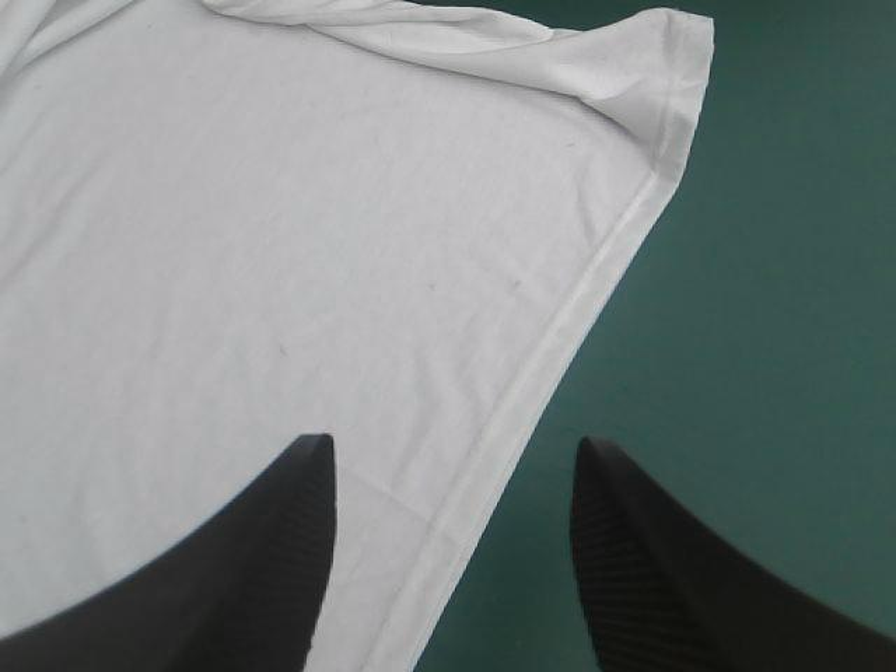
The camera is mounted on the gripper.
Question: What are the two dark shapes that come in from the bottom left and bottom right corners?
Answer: The gripper's fingers

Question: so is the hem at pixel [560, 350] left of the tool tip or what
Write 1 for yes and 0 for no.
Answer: 0

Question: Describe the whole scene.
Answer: A white cloth with a hemmed edge lies on a plain dark green surface, covering most of the left side of the view. The cloth is mostly flat, with some folds and bunching along the top. Two dark gripper fingers reach in from the bottom, one over the cloth and one over the green surface.

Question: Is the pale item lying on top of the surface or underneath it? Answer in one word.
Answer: On

